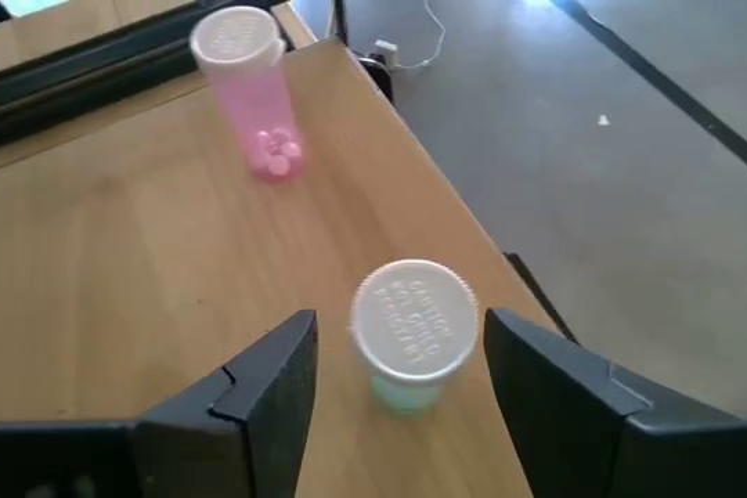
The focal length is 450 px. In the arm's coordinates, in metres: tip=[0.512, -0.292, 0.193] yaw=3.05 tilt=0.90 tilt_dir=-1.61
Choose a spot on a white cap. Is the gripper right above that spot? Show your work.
White cap: at (415, 318)
Where the gripper would land: (409, 326)
Gap right in the picture ≈ 0.002 m
Gap up in the picture ≈ -0.006 m
Picture right, in the arm's axes = (cos(yaw), sin(yaw)) = (cos(3.05), sin(3.05)) = (-0.996, 0.091)
Picture up, in the arm's axes = (-sin(yaw), cos(yaw)) = (-0.091, -0.996)
Move = gap right × picture right + gap up × picture up = 0.002 × (-0.996, 0.091) + (-0.006) × (-0.091, -0.996) = (-0.001, 0.006) m
Goal = tip + move = (0.512, -0.292) + (-0.001, 0.006) = (0.511, -0.286) m
Distance to move = √((-0.001)² + 0.006²) = 0.006 m
Lined up (within 0.02 m)? 0.006 < 0.02, so yes
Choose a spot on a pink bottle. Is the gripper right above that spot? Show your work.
Pink bottle: at (245, 86)
Where the gripper would land: (409, 326)
Gap right in the picture ≈ -0.047 m
Gap up in the picture ≈ 0.074 m
Picture right, in the arm's axes = (cos(yaw), sin(yaw)) = (cos(3.05), sin(3.05)) = (-0.996, 0.091)
Picture up, in the arm's axes = (-sin(yaw), cos(yaw)) = (-0.091, -0.996)
Move = gap right × picture right + gap up × picture up = -0.047 × (-0.996, 0.091) + 0.074 × (-0.091, -0.996) = (0.040, -0.078) m
Goal = tip + move = (0.512, -0.292) + (0.040, -0.078) = (0.552, -0.370) m
Distance to move = √(0.040² + (-0.078)²) = 0.088 m
Lined up (within 0.02 m)? 0.088 ≥ 0.02, so no
